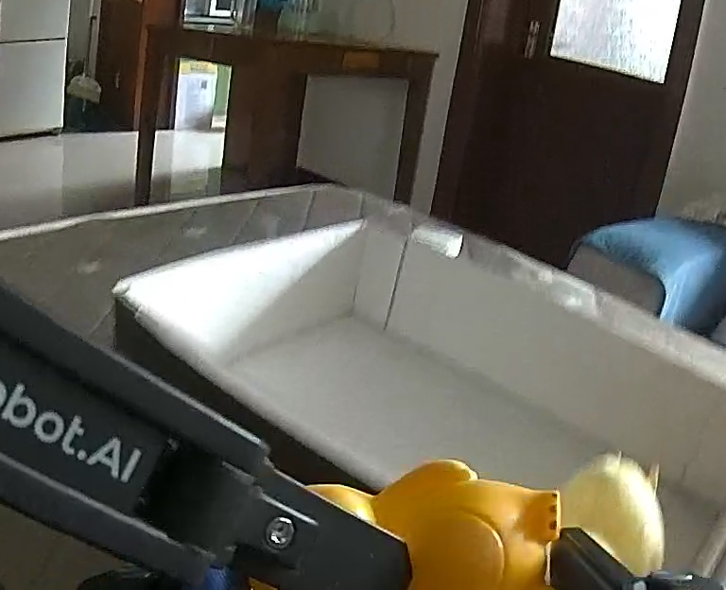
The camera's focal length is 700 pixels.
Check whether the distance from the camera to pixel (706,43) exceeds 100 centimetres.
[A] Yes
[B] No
[A] Yes
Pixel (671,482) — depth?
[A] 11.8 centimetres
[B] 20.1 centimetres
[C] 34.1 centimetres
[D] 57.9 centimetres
[C] 34.1 centimetres
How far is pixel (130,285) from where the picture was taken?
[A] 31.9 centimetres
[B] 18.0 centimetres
[A] 31.9 centimetres
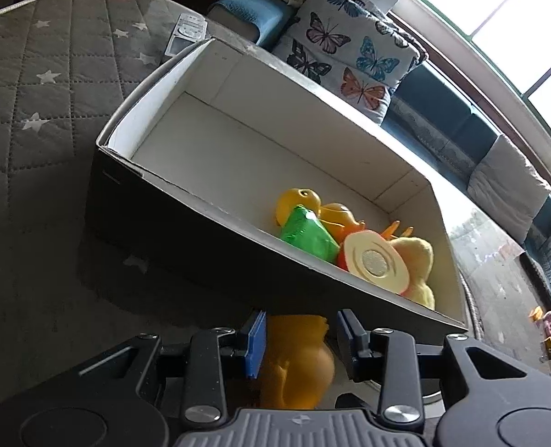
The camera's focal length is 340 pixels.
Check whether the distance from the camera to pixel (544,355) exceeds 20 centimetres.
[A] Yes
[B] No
[A] Yes
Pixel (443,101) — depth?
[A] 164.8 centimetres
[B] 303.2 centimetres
[A] 164.8 centimetres
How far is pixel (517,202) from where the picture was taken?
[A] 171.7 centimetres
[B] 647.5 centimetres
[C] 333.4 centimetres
[A] 171.7 centimetres
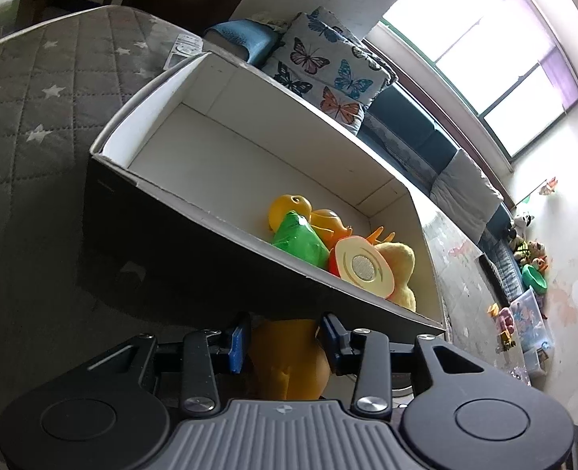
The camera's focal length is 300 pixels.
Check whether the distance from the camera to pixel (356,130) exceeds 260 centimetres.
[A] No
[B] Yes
[A] No
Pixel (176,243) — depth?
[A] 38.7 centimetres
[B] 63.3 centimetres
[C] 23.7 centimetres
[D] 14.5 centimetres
[D] 14.5 centimetres
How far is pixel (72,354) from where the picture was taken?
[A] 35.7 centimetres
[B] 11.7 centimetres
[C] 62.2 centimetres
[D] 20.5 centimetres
[B] 11.7 centimetres
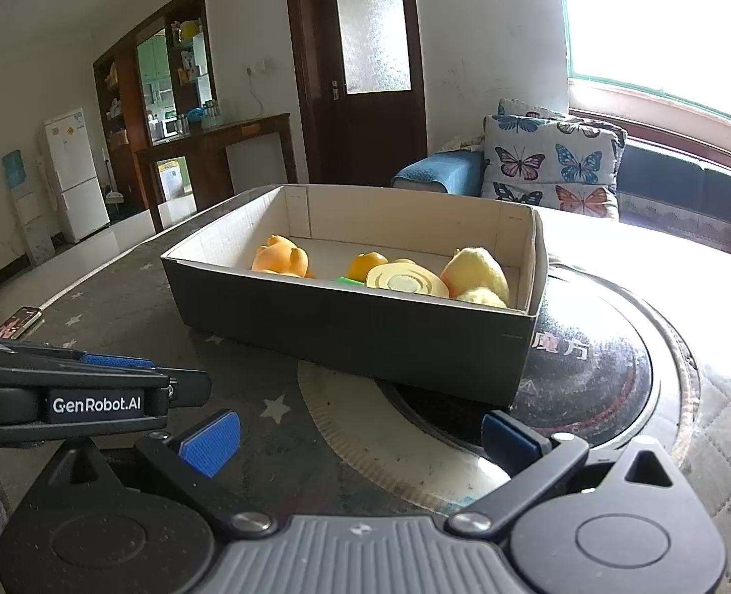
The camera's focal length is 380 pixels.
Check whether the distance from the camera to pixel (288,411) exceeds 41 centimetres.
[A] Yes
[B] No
[B] No
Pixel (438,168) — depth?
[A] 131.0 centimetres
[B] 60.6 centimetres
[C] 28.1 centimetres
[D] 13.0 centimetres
[A] 131.0 centimetres
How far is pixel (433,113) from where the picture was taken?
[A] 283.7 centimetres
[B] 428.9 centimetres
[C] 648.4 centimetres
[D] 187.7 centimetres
[D] 187.7 centimetres
